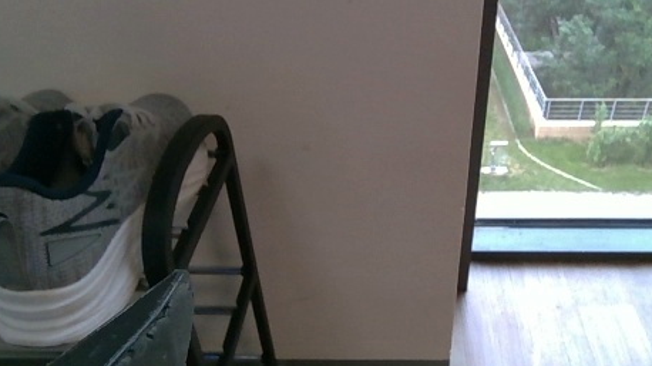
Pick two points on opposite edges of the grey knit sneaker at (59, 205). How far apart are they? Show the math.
Real size ≈ 18.1 cm
Edge pixels: (17, 343), (89, 110)
Apparent size = sqrt((89 - 17)^2 + (343 - 110)^2) = 244 px
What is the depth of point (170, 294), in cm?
9.0
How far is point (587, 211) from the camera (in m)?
1.166
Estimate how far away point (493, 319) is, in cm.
100.7
